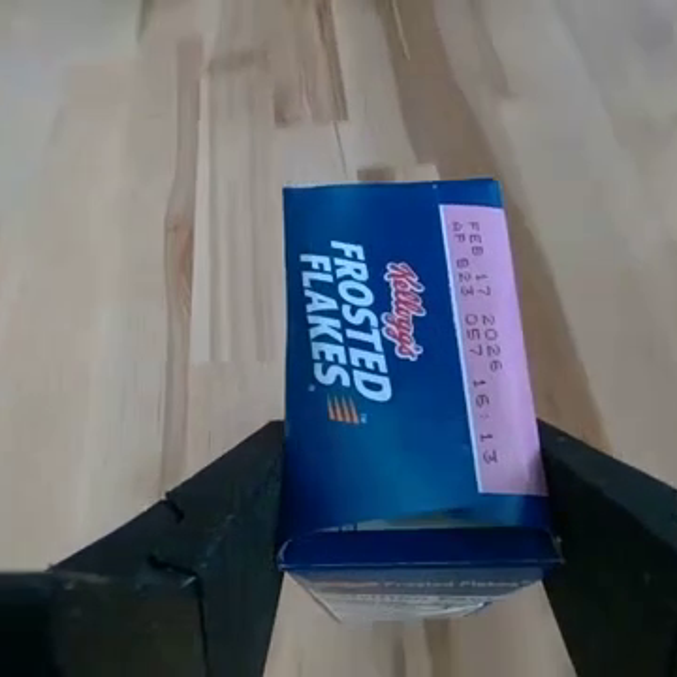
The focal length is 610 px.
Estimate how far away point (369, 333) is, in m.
0.098
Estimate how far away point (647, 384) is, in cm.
26.9
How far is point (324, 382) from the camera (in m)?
0.094
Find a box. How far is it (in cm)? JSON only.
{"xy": [414, 523], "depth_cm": 8.5}
